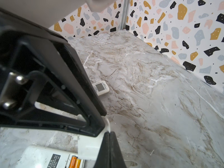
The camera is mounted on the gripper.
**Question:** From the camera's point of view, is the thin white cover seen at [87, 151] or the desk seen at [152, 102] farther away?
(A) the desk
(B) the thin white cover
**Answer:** A

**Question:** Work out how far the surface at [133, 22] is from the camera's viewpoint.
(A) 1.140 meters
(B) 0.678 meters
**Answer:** B

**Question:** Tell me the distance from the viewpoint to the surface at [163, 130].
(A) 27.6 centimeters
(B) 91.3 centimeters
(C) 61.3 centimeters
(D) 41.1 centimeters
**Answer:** A

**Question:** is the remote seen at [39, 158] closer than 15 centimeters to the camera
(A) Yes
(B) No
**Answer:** B

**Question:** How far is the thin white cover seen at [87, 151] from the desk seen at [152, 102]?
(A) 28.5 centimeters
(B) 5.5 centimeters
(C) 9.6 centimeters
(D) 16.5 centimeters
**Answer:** A

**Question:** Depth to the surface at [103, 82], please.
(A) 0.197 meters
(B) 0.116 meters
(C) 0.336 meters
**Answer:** C

